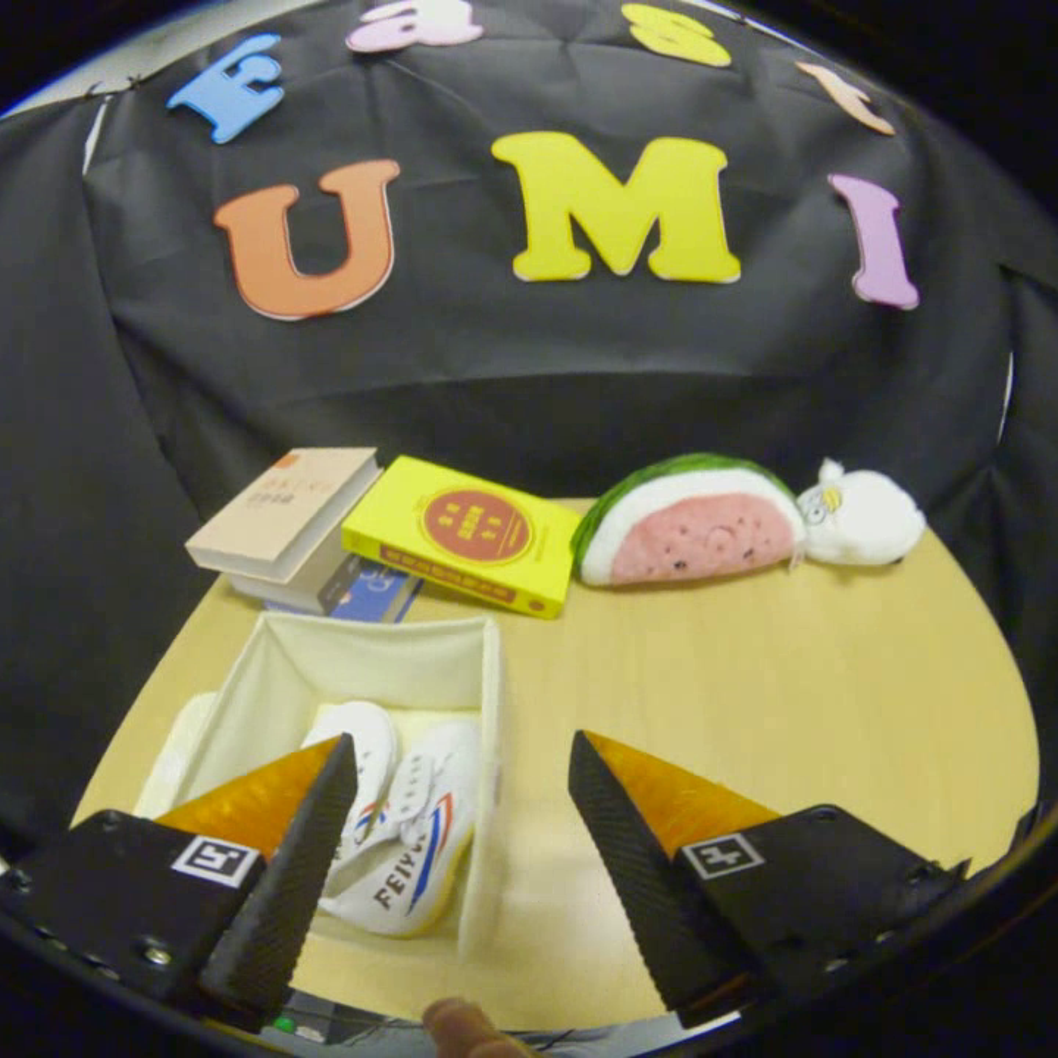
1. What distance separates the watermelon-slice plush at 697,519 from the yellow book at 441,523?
0.294 m
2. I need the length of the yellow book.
0.269 m
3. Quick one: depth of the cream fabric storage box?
0.359 m
